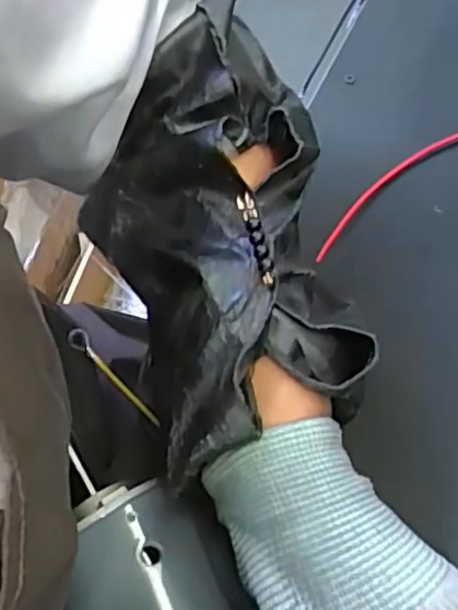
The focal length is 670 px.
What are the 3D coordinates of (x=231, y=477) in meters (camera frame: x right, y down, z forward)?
(0.001, 0.056, 0.226)

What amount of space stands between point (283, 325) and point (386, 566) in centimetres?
8.2

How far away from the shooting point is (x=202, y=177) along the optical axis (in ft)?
0.824

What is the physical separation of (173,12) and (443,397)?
22.5 centimetres

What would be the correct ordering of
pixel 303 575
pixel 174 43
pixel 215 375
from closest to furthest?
1. pixel 303 575
2. pixel 215 375
3. pixel 174 43

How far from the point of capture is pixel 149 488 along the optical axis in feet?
0.885

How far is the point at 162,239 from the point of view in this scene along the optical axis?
25.7cm

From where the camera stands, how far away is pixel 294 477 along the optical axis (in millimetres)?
215

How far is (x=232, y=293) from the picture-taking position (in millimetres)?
236

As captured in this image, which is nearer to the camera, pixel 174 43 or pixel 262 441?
pixel 262 441

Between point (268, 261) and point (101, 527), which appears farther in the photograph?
point (101, 527)

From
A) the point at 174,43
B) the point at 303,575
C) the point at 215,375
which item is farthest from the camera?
the point at 174,43

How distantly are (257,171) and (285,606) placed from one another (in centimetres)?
15.7

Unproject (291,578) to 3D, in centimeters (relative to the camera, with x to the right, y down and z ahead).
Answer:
(1.8, 8.0, 20.3)

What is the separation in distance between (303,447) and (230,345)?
41 millimetres

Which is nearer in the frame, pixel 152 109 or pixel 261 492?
pixel 261 492

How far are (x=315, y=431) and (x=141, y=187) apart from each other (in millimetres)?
115

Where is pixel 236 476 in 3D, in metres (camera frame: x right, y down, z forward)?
(0.003, 0.055, 0.224)

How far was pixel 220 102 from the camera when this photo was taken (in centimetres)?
25.8

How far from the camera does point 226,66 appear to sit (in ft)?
0.842

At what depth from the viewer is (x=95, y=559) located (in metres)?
0.258

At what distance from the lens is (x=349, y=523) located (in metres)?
0.208

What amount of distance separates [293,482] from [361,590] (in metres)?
0.036
